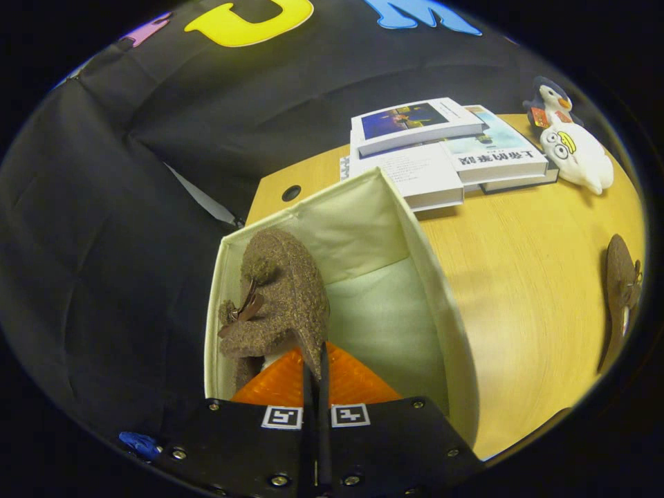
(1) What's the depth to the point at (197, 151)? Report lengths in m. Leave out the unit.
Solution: 0.608
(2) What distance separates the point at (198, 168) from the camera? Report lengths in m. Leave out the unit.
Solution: 0.678
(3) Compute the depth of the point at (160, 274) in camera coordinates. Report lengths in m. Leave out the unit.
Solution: 0.592
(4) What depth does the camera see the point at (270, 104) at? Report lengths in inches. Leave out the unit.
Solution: 19.4
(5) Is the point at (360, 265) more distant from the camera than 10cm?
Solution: yes
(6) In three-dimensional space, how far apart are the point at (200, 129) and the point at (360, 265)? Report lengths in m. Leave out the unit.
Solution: 0.688
